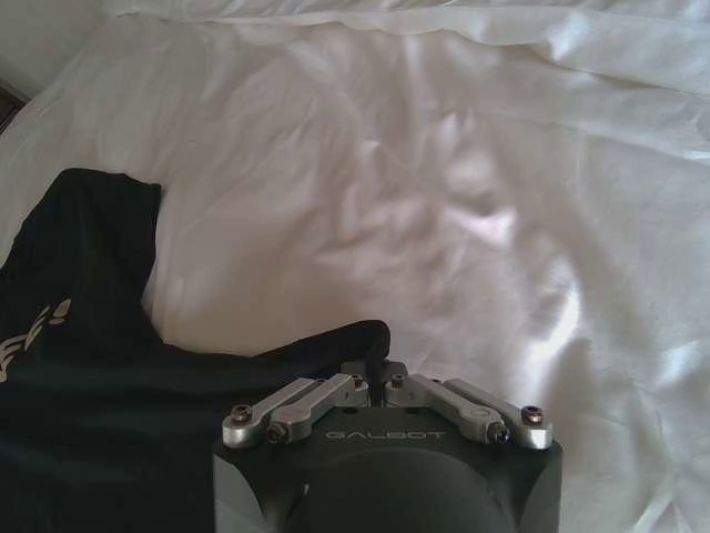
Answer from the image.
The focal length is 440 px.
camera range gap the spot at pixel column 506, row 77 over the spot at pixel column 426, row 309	3.9 centimeters
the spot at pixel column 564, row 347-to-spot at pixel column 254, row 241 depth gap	12.3 centimeters
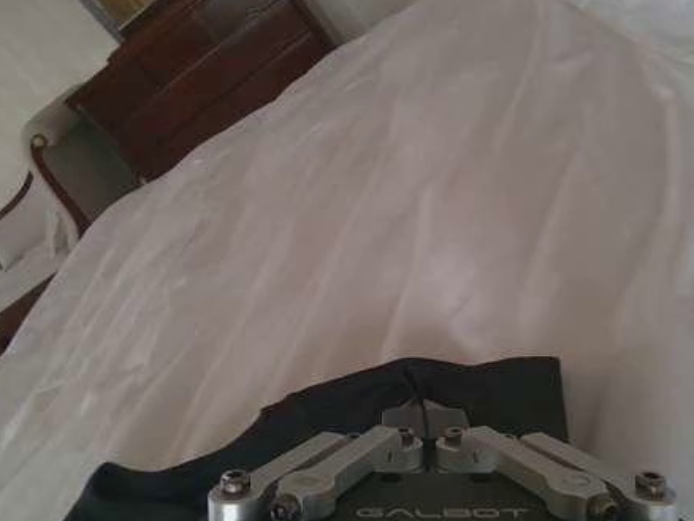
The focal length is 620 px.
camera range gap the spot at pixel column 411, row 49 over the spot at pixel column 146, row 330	19.5 centimeters
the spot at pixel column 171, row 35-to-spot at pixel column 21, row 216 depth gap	77.8 centimeters
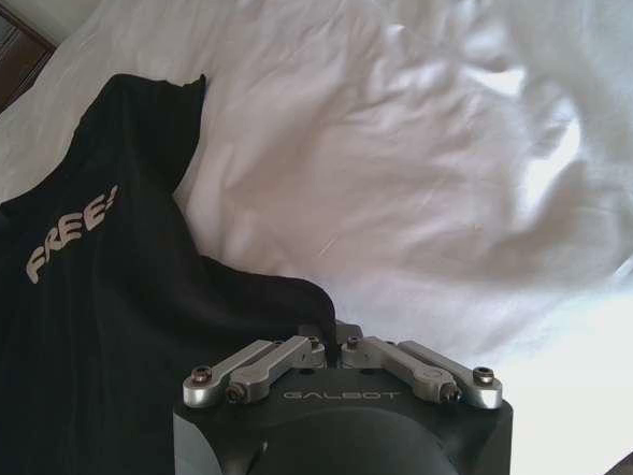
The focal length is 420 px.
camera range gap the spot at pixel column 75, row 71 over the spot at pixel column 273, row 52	57.1 centimeters
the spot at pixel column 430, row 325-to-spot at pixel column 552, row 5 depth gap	5.2 centimeters
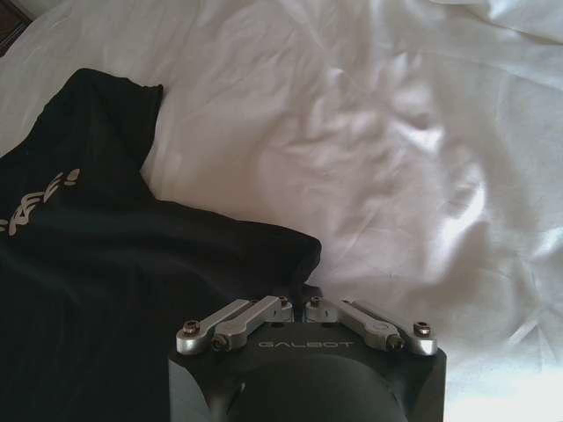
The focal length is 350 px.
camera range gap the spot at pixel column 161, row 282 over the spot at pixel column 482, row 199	6.1 centimeters
